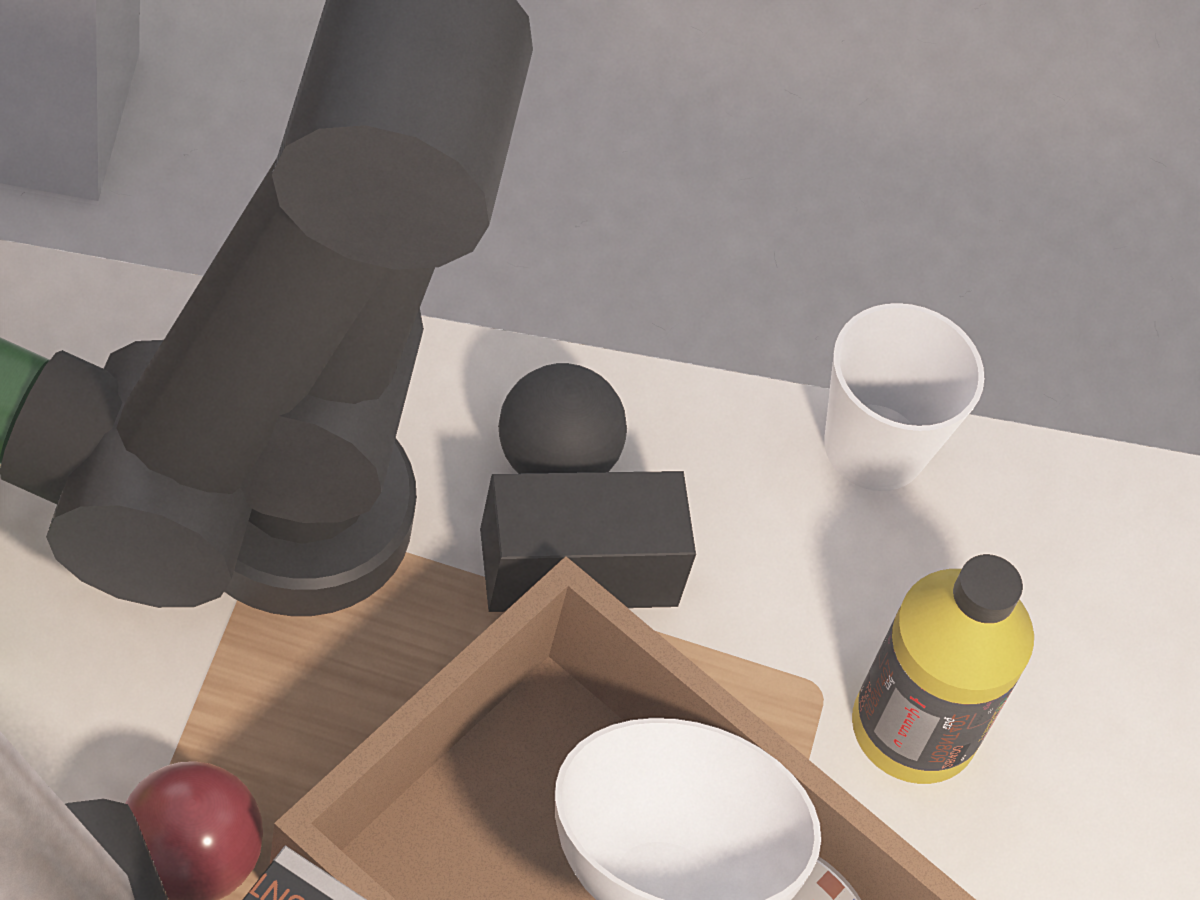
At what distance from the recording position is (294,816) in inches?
48.63

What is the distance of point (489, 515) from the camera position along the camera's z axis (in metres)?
1.383

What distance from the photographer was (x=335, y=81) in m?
1.082

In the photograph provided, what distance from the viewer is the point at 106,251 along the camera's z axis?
2640 mm

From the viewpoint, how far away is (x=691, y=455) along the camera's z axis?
1464 millimetres

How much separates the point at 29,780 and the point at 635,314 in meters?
1.748

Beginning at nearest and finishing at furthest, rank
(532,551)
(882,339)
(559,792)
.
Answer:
(559,792), (532,551), (882,339)

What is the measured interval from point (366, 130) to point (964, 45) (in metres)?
1.971

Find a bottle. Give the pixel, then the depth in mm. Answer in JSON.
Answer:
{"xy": [944, 671], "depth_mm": 1290}

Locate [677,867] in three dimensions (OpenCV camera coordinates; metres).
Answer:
(0.036, 0.193, 1.269)

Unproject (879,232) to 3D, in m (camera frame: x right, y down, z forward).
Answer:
(0.285, -0.222, 2.792)

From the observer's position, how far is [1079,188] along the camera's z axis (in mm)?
2864

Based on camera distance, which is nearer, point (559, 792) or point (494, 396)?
point (559, 792)

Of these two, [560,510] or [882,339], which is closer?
[560,510]

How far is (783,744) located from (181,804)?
28.2 cm

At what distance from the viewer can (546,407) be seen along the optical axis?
4.560ft

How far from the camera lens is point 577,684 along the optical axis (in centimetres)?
137.5

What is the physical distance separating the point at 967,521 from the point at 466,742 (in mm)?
307
